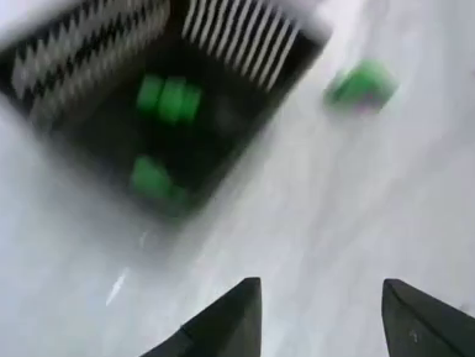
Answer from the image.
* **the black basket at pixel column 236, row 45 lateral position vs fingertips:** 1.8 in to the left
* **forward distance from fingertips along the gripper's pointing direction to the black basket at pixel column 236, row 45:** 7.6 in
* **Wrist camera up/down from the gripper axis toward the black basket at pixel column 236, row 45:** up
